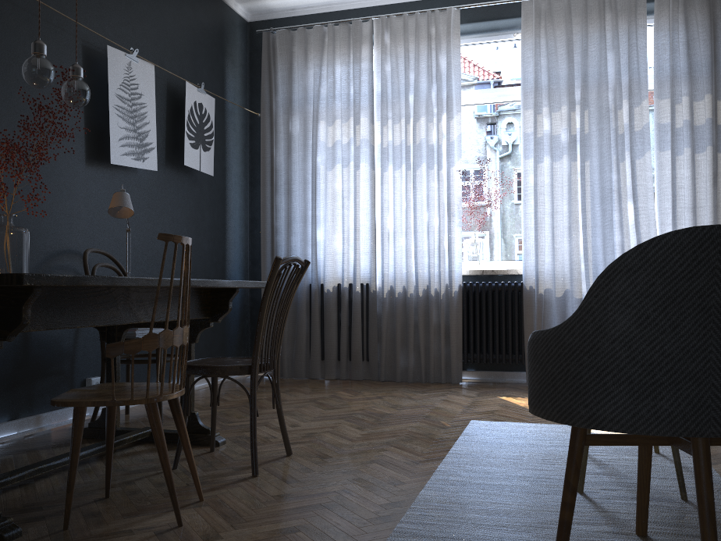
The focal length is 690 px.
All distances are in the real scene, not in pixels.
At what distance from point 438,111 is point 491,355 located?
1.83 metres

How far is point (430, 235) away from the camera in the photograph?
5105 mm

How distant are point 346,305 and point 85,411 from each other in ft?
11.1

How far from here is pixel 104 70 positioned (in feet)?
13.0

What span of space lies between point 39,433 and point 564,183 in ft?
12.0

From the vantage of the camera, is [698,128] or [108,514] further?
[698,128]

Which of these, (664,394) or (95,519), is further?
(95,519)

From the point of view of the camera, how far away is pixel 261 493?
231 cm

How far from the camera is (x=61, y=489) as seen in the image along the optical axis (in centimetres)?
237

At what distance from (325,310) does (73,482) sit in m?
3.43

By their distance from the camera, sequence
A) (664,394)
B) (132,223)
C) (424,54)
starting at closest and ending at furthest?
(664,394)
(132,223)
(424,54)

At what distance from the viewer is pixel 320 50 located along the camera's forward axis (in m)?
5.43

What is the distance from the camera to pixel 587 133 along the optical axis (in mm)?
4823

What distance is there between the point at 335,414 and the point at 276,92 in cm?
290

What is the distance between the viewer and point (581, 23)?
4.89 m

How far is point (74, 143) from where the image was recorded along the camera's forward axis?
3716 millimetres

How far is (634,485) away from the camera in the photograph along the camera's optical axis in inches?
93.3

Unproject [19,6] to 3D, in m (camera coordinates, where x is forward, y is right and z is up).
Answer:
(3.35, -1.65, 1.28)

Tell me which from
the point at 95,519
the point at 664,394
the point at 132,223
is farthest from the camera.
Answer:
the point at 132,223

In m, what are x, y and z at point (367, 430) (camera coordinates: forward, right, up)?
(3.37, 0.04, -0.78)

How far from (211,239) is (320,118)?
1286mm

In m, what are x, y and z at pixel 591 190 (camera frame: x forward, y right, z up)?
(4.81, 1.60, 0.56)

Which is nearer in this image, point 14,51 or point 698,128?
point 14,51
